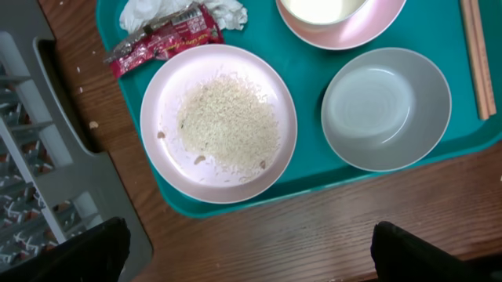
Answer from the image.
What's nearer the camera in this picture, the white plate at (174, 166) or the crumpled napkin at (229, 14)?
the crumpled napkin

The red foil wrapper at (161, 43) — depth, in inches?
11.0in

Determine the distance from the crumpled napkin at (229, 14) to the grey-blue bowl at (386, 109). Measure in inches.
8.0in

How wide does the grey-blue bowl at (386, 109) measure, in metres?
0.120m

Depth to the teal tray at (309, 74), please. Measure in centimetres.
29.1cm

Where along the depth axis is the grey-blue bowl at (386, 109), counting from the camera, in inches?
11.2in

